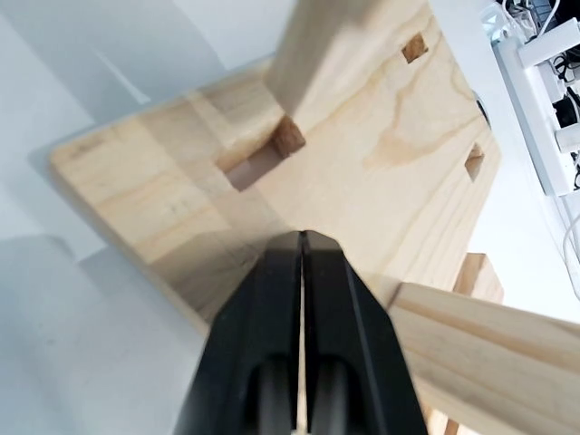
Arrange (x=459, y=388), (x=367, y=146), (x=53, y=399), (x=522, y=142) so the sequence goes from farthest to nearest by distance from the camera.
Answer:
(x=522, y=142)
(x=367, y=146)
(x=459, y=388)
(x=53, y=399)

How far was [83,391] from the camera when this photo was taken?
8.0cm

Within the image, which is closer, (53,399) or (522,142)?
(53,399)

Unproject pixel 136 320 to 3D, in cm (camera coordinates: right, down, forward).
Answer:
(-4.9, 2.8, 8.6)

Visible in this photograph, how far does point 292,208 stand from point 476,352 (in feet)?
0.291

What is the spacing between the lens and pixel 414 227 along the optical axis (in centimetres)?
14.7

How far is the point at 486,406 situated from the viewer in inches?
3.63

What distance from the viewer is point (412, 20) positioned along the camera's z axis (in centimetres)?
17.1

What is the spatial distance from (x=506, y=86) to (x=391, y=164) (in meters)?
0.320

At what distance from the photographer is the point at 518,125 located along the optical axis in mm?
339

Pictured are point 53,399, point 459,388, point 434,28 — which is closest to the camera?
point 53,399

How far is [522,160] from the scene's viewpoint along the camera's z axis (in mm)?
324

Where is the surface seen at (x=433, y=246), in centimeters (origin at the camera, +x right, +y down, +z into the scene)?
(7.9, 0.9, 15.5)

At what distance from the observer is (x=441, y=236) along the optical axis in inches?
6.34

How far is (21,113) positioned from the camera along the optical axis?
0.255 feet

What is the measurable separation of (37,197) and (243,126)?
0.064m

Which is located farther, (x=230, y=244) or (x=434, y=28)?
(x=434, y=28)

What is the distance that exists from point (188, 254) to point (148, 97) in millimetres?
54

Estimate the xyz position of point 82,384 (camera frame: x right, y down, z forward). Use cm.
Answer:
(-6.1, 4.5, 8.0)

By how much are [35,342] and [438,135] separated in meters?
0.212

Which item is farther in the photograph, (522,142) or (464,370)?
(522,142)

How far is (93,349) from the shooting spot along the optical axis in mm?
82

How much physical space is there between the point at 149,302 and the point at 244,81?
0.085 m
